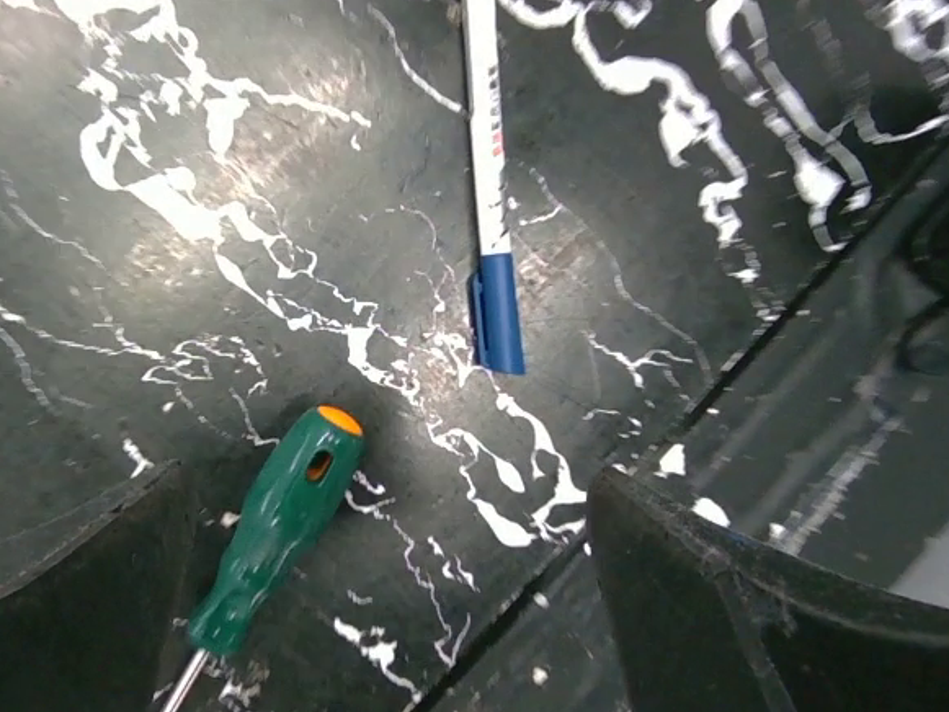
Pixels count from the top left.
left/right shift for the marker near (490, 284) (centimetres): right by 3.4
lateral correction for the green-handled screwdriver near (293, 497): left
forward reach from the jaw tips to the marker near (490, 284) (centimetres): 10.3
